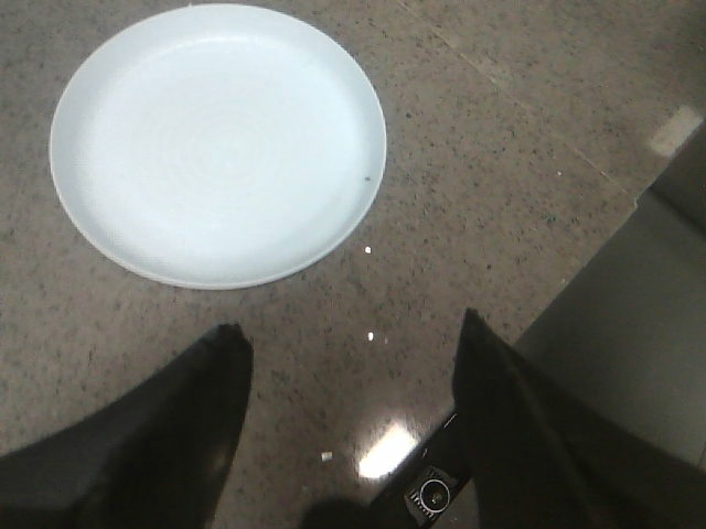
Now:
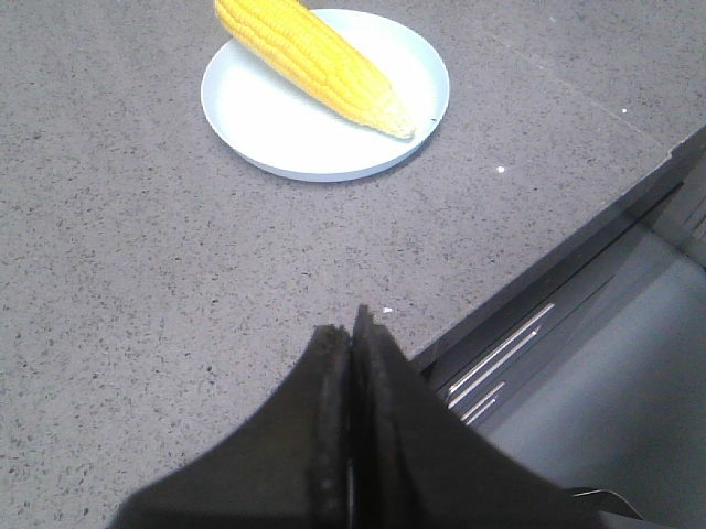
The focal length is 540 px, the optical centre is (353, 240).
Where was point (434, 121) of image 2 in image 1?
[369, 182]
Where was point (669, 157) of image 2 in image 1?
[634, 207]
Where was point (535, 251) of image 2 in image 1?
hidden
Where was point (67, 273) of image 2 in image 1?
out of view
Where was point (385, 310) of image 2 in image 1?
[324, 456]
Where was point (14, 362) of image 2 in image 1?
out of view
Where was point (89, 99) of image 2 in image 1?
out of view
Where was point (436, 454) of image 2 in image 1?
on the gripper
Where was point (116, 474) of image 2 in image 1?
out of view
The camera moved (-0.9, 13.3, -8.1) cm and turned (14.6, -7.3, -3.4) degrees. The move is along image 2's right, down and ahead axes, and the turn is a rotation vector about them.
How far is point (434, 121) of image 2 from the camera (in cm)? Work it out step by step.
Same point in image 1: (369, 182)
Lens distortion: small
With the camera's turn undone = (369, 182) rotated by (-14.6, 7.3, 3.4) degrees = (438, 324)
Shift in y = 324 - 121 = 203 px
Pixels from centre = 324 - 240 = 84 px
Depth = (focal length * move down - pixels from centre * move ahead) / shift = (540 * 13.3 - 84 * (-8.1)) / 203 = (7182 - (-680.4)) / 203 = 7862.4 / 203 = 38.7 cm
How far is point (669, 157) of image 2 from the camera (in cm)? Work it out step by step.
Same point in image 1: (634, 207)
Lens distortion: small
With the camera's turn undone = (634, 207) rotated by (-14.6, 7.3, 3.4) degrees = (733, 370)
Shift in y = 370 - 157 = 213 px
Pixels from centre = 370 - 240 = 130 px
Depth = (focal length * move down - pixels from centre * move ahead) / shift = (540 * 13.3 - 130 * (-8.1)) / 213 = (7182 - (-1053)) / 213 = 8235 / 213 = 38.7 cm
